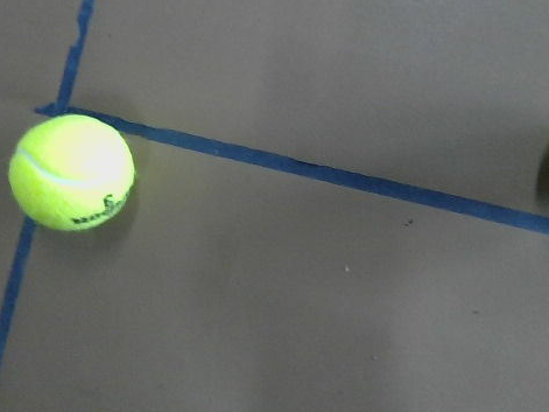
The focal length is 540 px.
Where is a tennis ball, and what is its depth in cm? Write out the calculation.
Position in the image: (71, 175)
Edge pixels: (46, 122), (97, 224)
Size in pixels = √((97 − 46)² + (224 − 122)²) = 114 px
Actual size ≈ 6.6 cm
Distance = focal length × actual size / size in pixels = 540 × 6.6 / 114 = 31.3 cm
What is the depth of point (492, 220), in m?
0.330
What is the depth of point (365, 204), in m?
0.340
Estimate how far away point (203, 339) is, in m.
0.345
